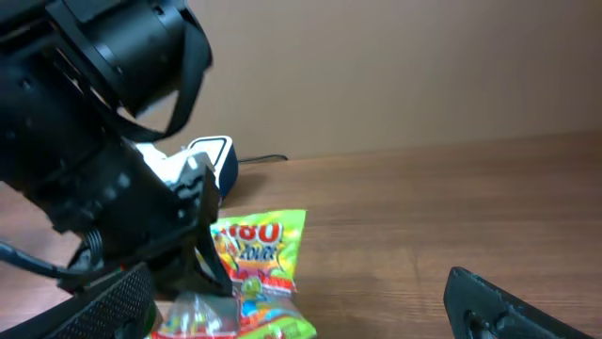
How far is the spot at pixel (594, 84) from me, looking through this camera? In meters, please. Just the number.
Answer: 0.516
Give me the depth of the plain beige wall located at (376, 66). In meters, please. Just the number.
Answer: 0.542
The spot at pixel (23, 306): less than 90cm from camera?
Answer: Yes
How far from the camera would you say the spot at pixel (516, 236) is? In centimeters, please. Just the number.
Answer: 35.0
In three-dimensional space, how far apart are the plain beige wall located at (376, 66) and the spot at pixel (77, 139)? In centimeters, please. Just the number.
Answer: 49.6
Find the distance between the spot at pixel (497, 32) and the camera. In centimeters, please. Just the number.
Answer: 49.6
